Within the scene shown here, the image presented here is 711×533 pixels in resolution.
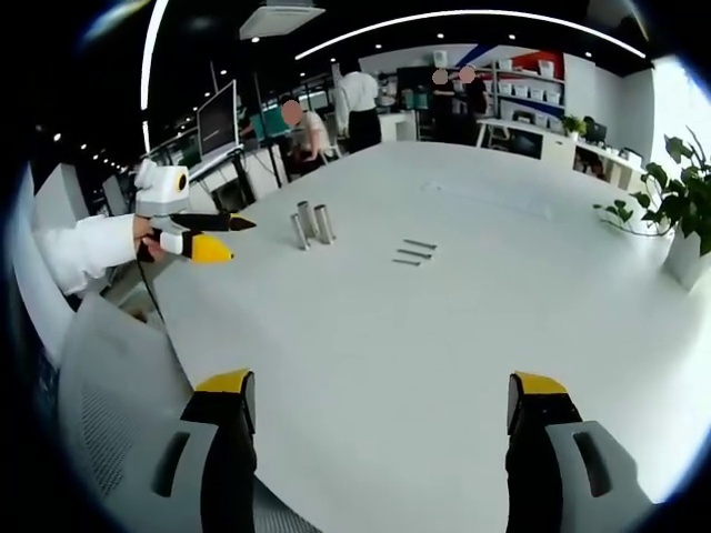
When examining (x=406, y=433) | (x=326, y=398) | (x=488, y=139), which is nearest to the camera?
(x=406, y=433)

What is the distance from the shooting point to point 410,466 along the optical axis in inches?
5.29

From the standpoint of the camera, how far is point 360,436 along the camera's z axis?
0.525 feet

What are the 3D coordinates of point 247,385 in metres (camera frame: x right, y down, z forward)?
(-0.043, 0.040, 0.069)

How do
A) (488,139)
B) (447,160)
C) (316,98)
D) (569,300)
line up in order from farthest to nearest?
1. (316,98)
2. (488,139)
3. (447,160)
4. (569,300)

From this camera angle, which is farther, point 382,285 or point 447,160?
point 447,160

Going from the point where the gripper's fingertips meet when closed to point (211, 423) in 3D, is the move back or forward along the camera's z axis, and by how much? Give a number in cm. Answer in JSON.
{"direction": "back", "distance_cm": 8.1}

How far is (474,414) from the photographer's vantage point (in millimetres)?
158

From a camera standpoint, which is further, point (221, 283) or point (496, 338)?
point (221, 283)

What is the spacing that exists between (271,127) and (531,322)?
79.41 inches

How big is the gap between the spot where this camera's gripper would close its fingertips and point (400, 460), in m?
0.089

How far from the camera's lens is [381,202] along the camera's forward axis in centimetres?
48.3

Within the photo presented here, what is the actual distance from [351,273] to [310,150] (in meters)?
2.136

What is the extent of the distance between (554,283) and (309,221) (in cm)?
39.7

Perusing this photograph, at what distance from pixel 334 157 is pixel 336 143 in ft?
0.705

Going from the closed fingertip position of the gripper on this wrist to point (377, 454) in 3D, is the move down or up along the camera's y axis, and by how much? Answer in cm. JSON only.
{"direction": "down", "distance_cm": 8.3}

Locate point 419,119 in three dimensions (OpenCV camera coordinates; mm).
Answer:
(835, -2538, 3271)

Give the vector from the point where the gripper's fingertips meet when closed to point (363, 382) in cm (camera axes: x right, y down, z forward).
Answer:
(-0.9, 4.0, 7.5)

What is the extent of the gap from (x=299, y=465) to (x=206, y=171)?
756 millimetres

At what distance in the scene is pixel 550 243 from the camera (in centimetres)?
30.9

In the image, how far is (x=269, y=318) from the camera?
0.276 meters

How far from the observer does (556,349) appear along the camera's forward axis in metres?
0.181

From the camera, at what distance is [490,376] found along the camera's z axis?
18.1cm

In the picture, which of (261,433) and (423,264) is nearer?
(261,433)

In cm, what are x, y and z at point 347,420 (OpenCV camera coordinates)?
(-1.9, 12.7, 17.3)

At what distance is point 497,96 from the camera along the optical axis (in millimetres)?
3188

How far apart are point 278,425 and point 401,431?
0.362 feet
